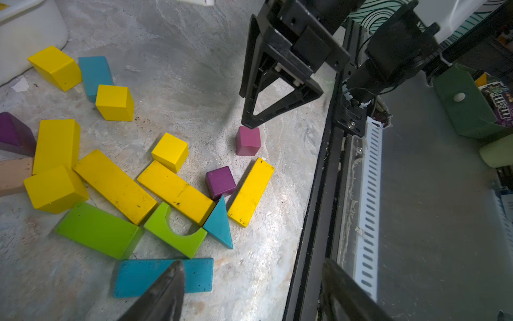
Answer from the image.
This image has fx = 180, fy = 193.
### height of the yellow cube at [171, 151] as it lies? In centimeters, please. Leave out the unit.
2.8

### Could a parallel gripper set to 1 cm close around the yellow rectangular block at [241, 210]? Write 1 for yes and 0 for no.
0

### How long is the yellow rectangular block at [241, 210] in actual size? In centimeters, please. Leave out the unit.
8.7

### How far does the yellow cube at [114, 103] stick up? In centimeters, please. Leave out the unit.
3.0

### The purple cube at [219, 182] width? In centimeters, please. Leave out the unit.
3.2

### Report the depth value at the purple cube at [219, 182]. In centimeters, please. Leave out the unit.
21.5

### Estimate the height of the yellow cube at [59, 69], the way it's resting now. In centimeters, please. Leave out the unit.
3.0

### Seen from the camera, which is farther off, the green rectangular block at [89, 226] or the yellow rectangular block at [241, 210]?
yellow rectangular block

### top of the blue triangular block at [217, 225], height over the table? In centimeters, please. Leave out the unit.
2.9

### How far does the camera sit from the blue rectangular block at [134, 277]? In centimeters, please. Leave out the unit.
17.4

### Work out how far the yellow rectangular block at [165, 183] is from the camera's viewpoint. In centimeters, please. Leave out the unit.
21.0

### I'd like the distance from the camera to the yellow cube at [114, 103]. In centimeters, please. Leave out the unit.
21.3

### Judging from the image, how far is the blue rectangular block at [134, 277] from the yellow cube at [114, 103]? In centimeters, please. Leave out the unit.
18.1

